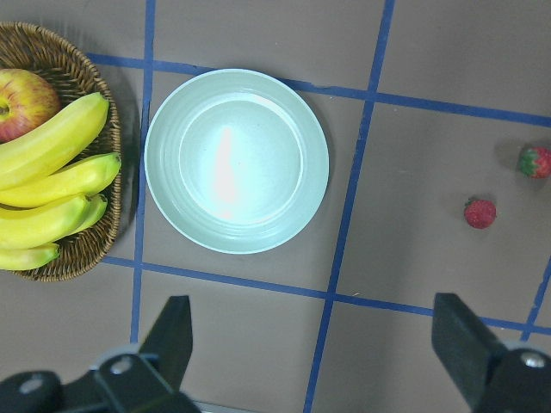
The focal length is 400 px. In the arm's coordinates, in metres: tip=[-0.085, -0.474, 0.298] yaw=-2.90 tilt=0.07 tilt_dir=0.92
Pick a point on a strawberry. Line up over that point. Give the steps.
Strawberry: at (479, 212)
Spot straight below the gripper: (313, 175)
Gap right in the picture ≈ 0.174 m
Gap up in the picture ≈ -0.039 m
Picture right, in the arm's axes = (cos(yaw), sin(yaw)) = (cos(-2.90), sin(-2.90)) = (-0.971, -0.239)
Picture up, in the arm's axes = (-sin(yaw), cos(yaw)) = (0.239, -0.971)
Move = gap right * picture right + gap up * picture up = 0.174 * (-0.971, -0.239) + (-0.039) * (0.239, -0.971) = (-0.178, -0.004) m
Goal = tip + move = (-0.085, -0.474) + (-0.178, -0.004) = (-0.263, -0.478) m
Length of the move = sqrt((-0.178)^2 + (-0.004)^2) = 0.178 m
Lined up before moving (within 0.02 m)? 0.178 >= 0.02, so no
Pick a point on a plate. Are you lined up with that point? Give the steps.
Plate: at (238, 157)
Spot straight below the gripper: (313, 175)
Gap right in the picture ≈ -0.083 m
Gap up in the picture ≈ 0.019 m
Picture right, in the arm's axes = (cos(yaw), sin(yaw)) = (cos(-2.90), sin(-2.90)) = (-0.971, -0.239)
Picture up, in the arm's axes = (-sin(yaw), cos(yaw)) = (0.239, -0.971)
Move = gap right * picture right + gap up * picture up = -0.083 * (-0.971, -0.239) + 0.019 * (0.239, -0.971) = (0.085, 0.001) m
Goal = tip + move = (-0.085, -0.474) + (0.085, 0.001) = (0.000, -0.473) m
Length of the move = sqrt(0.085^2 + 0.001^2) = 0.085 m
Lined up (within 0.02 m)? 0.085 >= 0.02, so no
